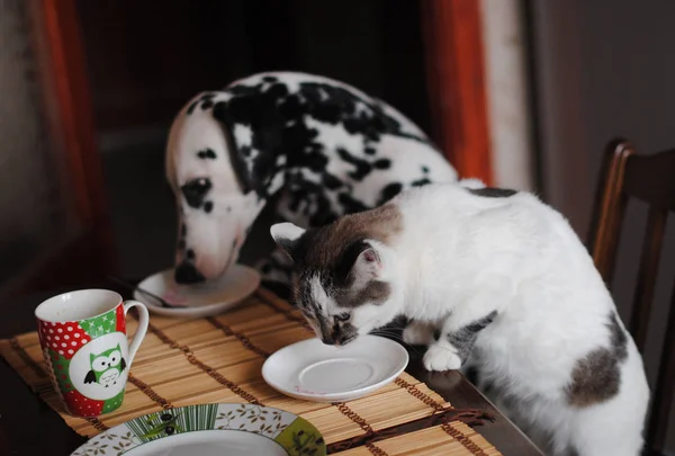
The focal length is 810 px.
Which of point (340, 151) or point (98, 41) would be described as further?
point (98, 41)

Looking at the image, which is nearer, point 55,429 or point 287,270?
point 55,429

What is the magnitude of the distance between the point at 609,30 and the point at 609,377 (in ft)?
2.91

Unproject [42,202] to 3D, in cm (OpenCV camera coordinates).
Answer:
(-80, -7, 220)

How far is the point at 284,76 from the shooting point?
1.33 metres

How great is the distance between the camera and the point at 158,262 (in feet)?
10.2

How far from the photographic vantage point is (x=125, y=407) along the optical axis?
948 millimetres

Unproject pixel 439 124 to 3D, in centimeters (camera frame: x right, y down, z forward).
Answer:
(24, -24, 191)

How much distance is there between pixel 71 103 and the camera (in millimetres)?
2377

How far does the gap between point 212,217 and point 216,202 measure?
0.03m

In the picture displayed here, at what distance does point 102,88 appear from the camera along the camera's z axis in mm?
3730

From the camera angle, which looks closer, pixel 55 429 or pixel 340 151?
pixel 55 429

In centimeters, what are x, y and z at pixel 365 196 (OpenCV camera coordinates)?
(4, -5, 132)

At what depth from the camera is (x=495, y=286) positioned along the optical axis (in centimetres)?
102

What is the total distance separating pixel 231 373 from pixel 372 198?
42cm

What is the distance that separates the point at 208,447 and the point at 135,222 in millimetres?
2746

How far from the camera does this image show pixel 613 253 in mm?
1312

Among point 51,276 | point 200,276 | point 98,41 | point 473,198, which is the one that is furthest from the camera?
point 98,41

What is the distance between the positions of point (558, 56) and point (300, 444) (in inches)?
50.3

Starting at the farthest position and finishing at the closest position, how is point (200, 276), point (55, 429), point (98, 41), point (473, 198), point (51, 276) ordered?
point (98, 41), point (51, 276), point (200, 276), point (473, 198), point (55, 429)

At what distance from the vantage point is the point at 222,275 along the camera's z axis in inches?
51.7

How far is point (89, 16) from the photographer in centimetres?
356

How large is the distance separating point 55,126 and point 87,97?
23 cm
